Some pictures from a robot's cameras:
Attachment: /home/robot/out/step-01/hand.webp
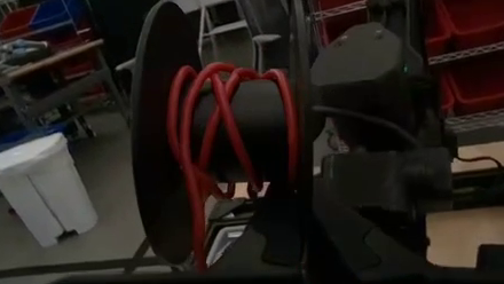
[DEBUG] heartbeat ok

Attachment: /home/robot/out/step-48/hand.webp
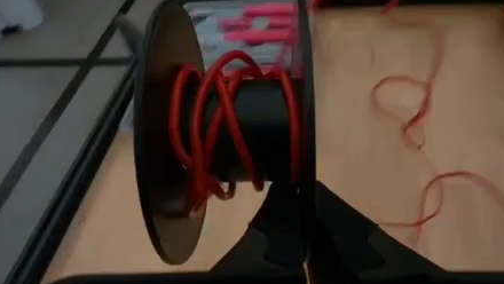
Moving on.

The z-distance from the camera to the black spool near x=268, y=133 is eleven centimetres.
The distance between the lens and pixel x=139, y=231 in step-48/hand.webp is thirty-seven centimetres.
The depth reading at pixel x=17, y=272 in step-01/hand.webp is two hundred twenty-eight centimetres.
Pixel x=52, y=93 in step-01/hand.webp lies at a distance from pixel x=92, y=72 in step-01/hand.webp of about forty-six centimetres.
